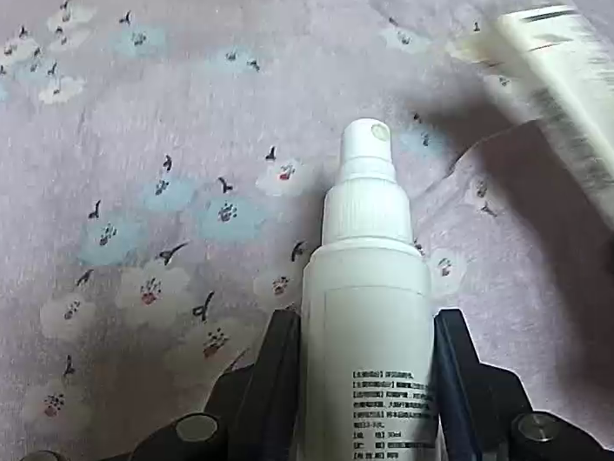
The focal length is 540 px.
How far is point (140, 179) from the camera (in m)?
0.174
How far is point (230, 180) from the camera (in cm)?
18.1
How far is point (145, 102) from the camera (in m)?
0.198
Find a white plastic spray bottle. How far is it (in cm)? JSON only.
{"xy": [372, 331], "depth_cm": 10.0}
